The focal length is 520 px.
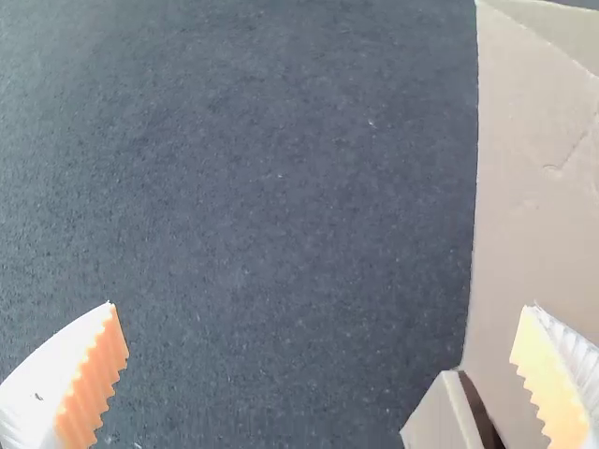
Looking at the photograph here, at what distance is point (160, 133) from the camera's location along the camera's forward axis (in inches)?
12.64

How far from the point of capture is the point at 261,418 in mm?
240

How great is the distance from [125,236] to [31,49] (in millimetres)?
238

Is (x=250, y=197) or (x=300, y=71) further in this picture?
(x=300, y=71)

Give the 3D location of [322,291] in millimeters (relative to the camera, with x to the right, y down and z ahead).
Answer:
(0, 31, 277)

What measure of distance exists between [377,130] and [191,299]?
16.4 centimetres

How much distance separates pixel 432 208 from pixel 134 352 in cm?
19.3

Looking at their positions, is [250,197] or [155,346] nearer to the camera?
[155,346]

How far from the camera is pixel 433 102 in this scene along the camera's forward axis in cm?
35.5

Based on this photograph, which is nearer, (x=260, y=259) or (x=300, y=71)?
(x=260, y=259)

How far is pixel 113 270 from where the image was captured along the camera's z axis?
0.271 metres

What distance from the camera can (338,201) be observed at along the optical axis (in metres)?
0.305

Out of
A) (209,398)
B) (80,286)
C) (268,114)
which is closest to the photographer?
(209,398)

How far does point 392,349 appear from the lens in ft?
0.865

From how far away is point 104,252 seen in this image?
0.276m

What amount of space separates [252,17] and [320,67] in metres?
0.085

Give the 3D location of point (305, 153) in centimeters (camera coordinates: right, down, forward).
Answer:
(-1.1, -5.0, 32.1)

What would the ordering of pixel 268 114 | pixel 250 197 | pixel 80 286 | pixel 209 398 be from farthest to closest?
pixel 268 114
pixel 250 197
pixel 80 286
pixel 209 398

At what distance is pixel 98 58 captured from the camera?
35.6 cm

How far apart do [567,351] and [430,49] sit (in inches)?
13.18

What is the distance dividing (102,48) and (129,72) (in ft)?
0.159

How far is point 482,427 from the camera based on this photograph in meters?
0.164

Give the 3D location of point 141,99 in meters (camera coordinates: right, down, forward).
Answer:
(-0.128, -0.095, 0.335)
